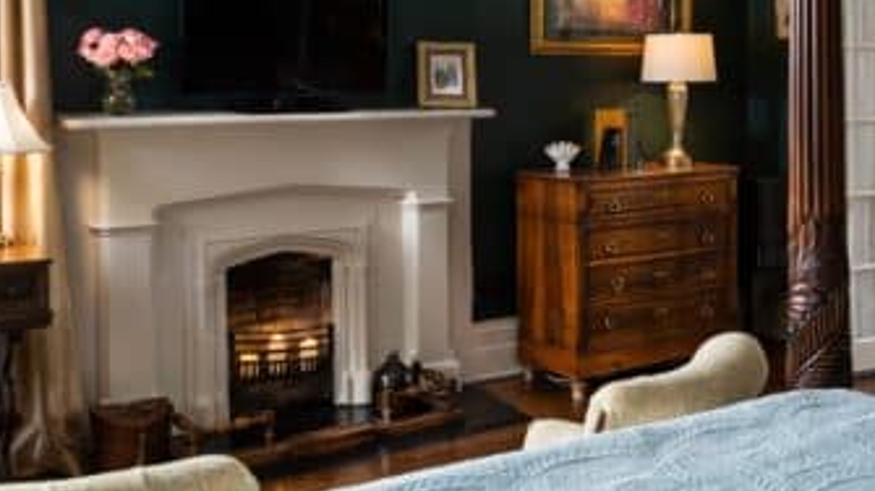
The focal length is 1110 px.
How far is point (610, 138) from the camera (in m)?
5.246
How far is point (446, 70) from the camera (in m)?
4.785
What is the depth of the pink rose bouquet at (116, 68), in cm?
386.9
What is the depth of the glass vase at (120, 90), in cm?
390.0
